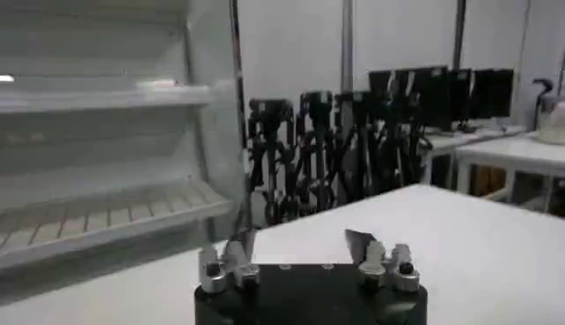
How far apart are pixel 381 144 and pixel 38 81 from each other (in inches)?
55.13

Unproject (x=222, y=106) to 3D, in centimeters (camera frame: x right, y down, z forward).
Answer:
(-19.6, -19.1, 93.2)

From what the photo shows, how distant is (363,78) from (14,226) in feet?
6.394

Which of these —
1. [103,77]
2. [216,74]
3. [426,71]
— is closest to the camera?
[216,74]

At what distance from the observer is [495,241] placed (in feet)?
1.747

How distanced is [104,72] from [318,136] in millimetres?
885

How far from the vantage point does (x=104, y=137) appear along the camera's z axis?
1080mm

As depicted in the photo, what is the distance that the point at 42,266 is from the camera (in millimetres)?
1021

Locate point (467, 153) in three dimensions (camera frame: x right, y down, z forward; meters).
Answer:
(0.870, -0.061, 1.368)

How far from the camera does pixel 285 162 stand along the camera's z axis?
1.107 meters

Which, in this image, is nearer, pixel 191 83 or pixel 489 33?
pixel 191 83

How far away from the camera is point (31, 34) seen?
0.951 meters

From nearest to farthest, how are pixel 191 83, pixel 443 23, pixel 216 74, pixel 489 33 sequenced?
1. pixel 216 74
2. pixel 191 83
3. pixel 443 23
4. pixel 489 33

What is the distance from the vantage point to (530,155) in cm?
119.7

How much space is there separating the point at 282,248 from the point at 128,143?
0.872 m

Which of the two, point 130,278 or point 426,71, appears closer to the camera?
point 130,278

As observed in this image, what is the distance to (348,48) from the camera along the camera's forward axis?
1.886 meters

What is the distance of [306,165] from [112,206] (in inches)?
29.73

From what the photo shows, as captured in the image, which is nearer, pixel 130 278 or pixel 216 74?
pixel 130 278

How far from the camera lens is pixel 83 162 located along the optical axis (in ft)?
3.472

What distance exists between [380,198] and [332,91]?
1.262m

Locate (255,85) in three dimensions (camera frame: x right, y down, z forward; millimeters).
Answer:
(-149, -434, 1564)

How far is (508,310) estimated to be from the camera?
1.179ft
